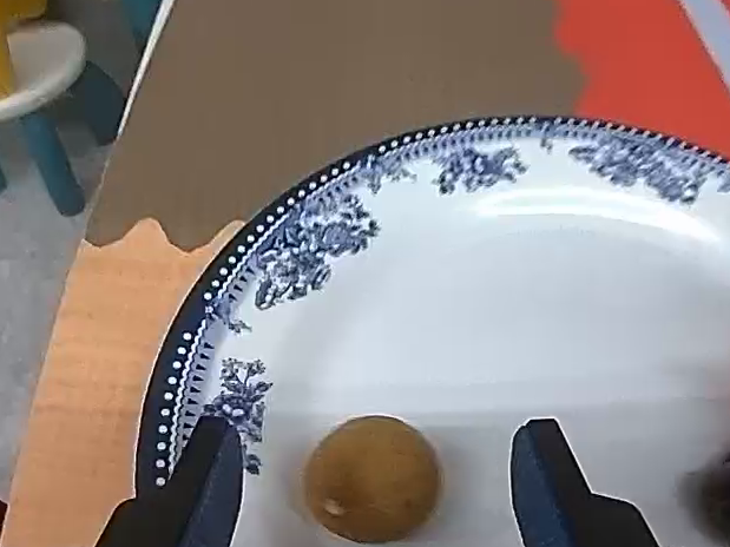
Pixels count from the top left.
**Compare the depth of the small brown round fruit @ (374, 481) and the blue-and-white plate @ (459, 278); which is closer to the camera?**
I'd say the small brown round fruit.

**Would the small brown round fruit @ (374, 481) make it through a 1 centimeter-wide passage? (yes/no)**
no

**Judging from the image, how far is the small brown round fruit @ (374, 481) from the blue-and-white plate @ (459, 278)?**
It's about 7.3 centimeters.

